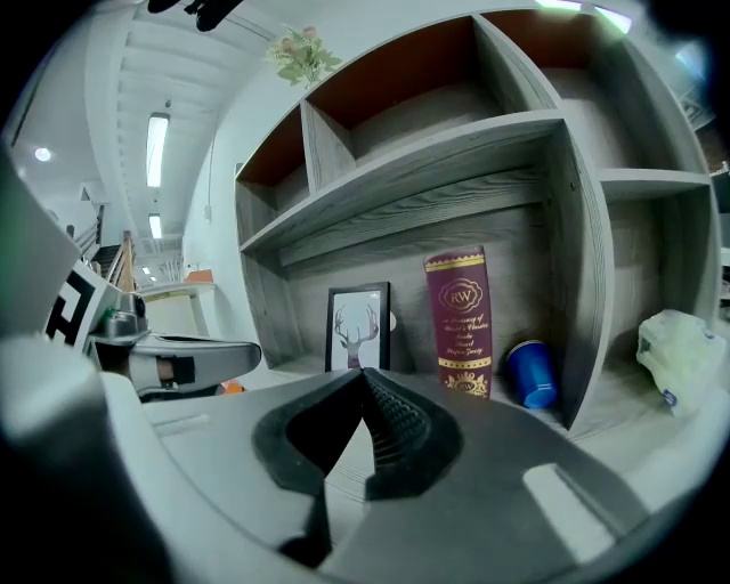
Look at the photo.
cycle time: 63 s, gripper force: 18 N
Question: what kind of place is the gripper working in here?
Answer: It's indoors, in front of a grey wood-grain shelving unit with several compartments.

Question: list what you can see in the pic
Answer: A framed deer picture, a thick maroon book, a blue cup, a crumpled plastic bag, some flowers, grey shelves and the gripper.

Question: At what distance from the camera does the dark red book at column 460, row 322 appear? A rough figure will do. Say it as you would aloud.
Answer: Four inches.

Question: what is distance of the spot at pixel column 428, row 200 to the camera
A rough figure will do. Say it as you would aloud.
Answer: Ten inches.

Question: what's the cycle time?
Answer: The cycle time is 63 s.

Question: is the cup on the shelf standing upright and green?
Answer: No, it's blue and tipped over.

